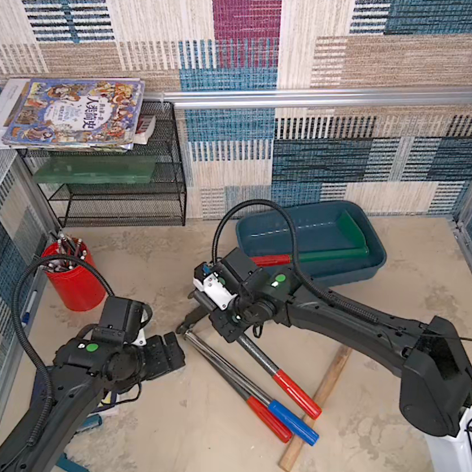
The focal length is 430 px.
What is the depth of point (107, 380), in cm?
57.9
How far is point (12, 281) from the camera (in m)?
1.06
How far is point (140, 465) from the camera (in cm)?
82.2
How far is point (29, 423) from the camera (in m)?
0.48
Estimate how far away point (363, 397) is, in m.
0.91
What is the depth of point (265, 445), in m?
0.84
